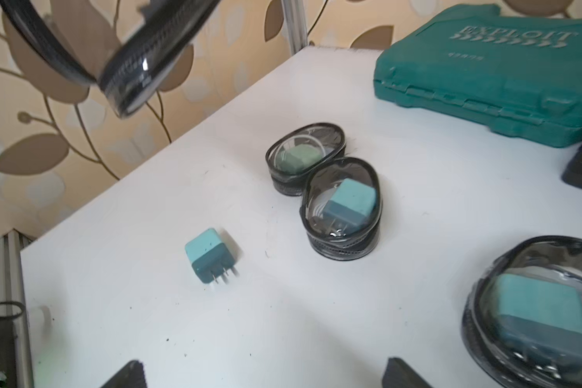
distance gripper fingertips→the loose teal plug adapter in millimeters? Approximately 189 mm
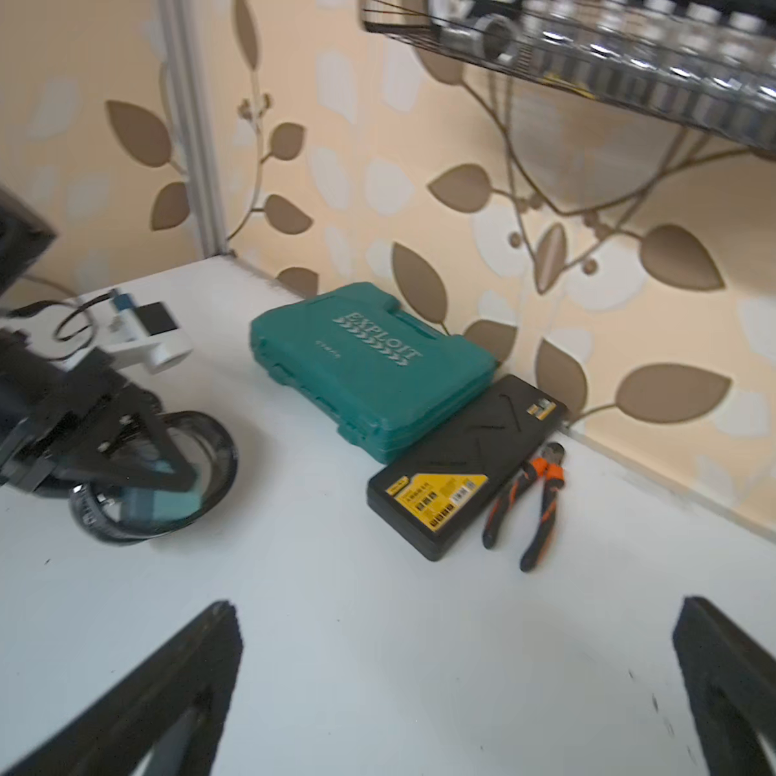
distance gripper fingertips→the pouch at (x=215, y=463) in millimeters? Approximately 326 mm
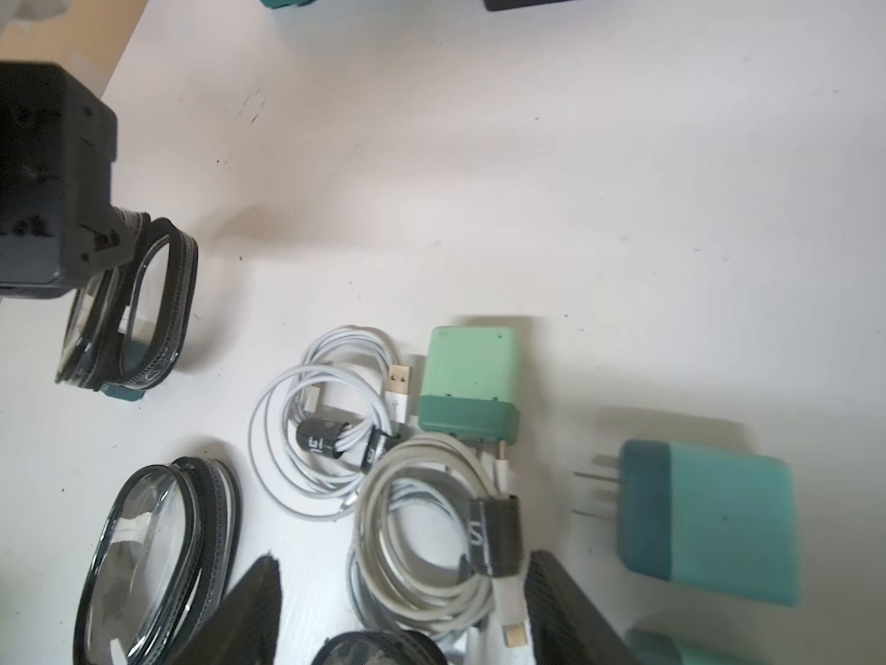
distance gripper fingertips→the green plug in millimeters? Approximately 92 mm
